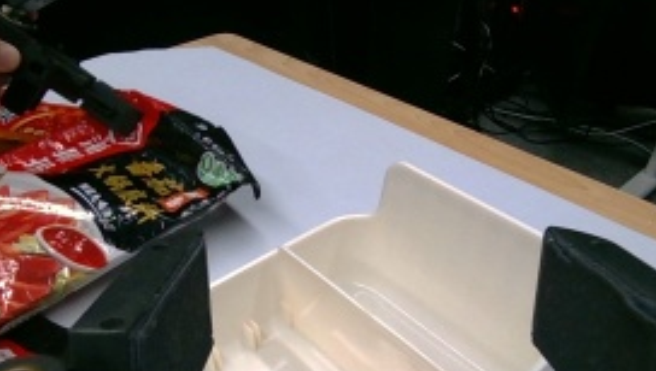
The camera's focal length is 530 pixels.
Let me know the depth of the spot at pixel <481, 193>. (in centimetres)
40.9 centimetres.
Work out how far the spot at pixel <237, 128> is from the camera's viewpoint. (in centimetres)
49.4 centimetres.
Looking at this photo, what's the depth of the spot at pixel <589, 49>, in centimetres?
157.7 centimetres.
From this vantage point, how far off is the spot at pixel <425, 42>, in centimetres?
167.2 centimetres.
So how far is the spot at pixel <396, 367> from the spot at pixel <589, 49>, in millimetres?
1618 millimetres.
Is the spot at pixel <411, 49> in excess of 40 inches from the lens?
Yes.
